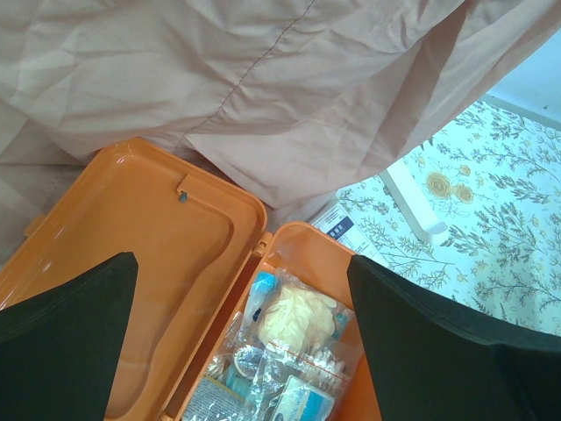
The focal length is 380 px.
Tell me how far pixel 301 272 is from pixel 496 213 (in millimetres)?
324

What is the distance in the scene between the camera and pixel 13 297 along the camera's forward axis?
0.262m

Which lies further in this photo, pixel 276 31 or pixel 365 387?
pixel 365 387

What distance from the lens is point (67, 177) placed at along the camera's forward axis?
0.373 meters

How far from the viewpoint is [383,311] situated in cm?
11.5

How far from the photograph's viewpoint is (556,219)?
0.584 meters

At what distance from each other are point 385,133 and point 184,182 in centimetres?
18.0

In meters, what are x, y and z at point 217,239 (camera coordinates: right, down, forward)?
(-0.053, 0.024, 0.313)

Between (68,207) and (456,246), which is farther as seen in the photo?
(456,246)

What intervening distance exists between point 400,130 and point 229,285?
7.52 inches

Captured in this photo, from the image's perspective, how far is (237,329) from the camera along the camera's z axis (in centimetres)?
35.9

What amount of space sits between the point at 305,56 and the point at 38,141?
9.94 inches

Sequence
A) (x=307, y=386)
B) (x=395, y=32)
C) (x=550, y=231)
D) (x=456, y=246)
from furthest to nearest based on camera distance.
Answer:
1. (x=550, y=231)
2. (x=456, y=246)
3. (x=307, y=386)
4. (x=395, y=32)

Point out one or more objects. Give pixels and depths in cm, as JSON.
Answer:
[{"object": "glove", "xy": [297, 320], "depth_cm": 38.6}]

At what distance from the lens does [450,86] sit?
0.281 m

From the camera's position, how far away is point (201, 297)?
0.285 meters

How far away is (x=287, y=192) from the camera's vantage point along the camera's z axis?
1.233 feet

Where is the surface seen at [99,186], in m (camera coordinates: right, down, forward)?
(-0.157, -0.021, 0.313)
